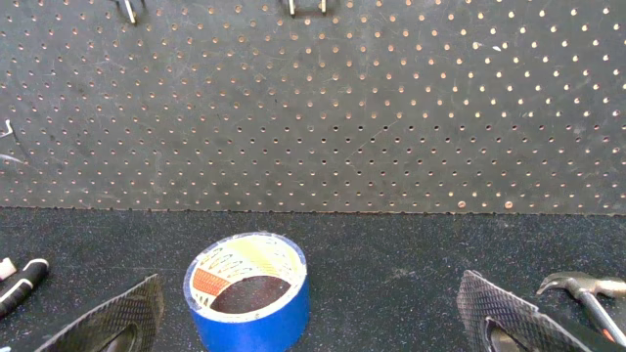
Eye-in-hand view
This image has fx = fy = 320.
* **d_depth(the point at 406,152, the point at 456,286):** 5.8 cm
